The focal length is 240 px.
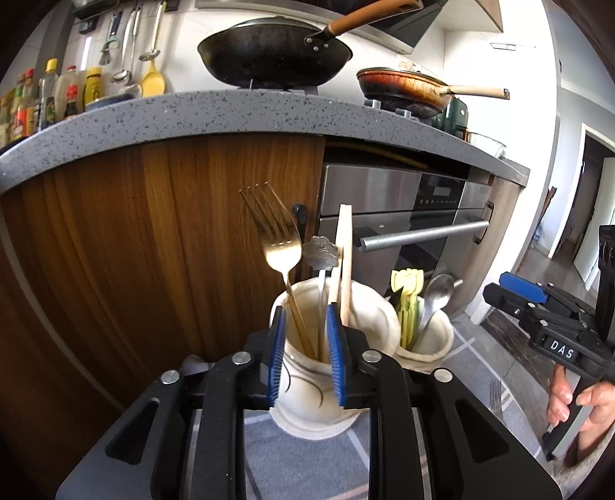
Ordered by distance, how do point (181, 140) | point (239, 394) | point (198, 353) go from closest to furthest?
point (239, 394) → point (181, 140) → point (198, 353)

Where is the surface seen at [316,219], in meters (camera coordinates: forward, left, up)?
(0.331, -0.013, 0.049)

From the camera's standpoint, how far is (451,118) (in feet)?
2.641

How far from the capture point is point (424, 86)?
0.465 metres

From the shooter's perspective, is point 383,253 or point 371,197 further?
point 383,253

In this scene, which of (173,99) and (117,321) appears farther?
(117,321)

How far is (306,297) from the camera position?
170 mm

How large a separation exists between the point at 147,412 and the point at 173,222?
237 mm

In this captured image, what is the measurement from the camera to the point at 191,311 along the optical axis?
0.314m

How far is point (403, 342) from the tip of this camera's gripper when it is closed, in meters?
0.133

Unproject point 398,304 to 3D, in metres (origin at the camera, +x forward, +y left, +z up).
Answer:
(0.215, -0.088, -0.048)

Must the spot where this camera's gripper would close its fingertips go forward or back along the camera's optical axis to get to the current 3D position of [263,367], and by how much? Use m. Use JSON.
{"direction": "back", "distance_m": 0.058}

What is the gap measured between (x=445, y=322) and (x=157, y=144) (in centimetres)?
33.8

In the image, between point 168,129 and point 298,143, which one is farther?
point 298,143

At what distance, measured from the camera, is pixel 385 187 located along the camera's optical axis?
13.95 inches

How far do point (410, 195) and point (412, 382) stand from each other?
38.7 cm

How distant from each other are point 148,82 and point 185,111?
0.608 m

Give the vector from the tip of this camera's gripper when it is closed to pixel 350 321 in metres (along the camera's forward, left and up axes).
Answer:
(0.043, -0.033, -0.017)

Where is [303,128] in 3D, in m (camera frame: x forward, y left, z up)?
(0.224, 0.005, 0.132)

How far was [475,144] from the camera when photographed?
73.5 centimetres

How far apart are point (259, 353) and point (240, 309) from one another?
11.38 inches

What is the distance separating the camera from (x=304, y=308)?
0.168m

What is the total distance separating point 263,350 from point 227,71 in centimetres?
51.1

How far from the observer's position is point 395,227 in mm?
416

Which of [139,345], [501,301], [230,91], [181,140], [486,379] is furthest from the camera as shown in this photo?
[139,345]

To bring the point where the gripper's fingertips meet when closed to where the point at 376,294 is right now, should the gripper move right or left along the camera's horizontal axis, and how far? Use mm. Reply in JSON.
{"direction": "right", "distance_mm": 51}

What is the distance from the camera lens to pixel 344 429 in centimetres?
18.7
